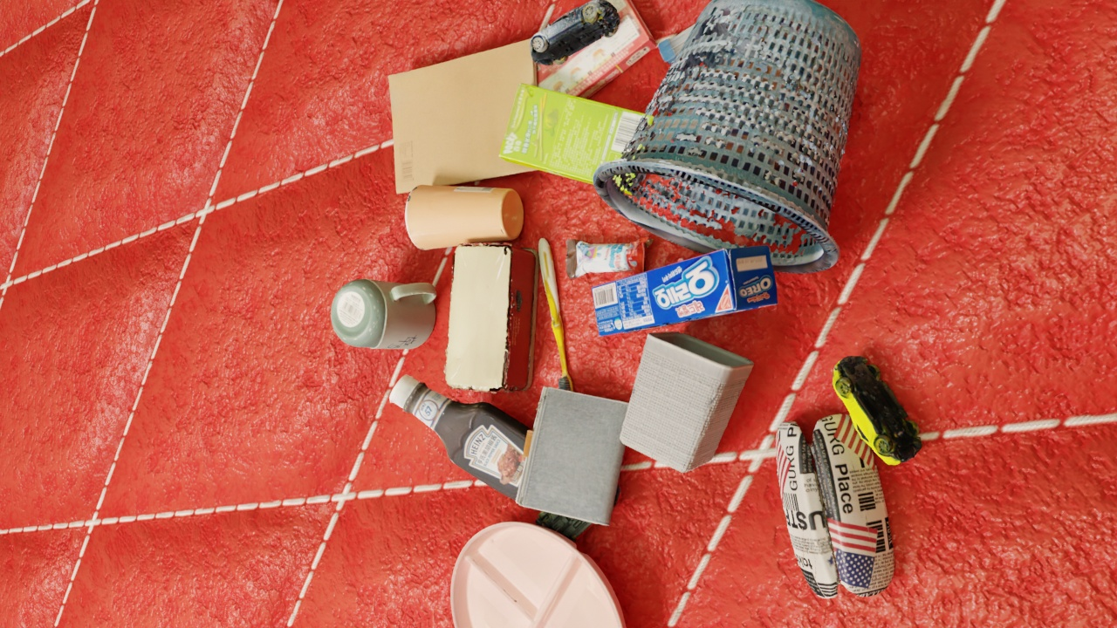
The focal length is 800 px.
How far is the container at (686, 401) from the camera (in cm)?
79.0
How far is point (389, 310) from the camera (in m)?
0.92
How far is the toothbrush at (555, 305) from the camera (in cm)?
90.3
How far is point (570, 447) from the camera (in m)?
0.83
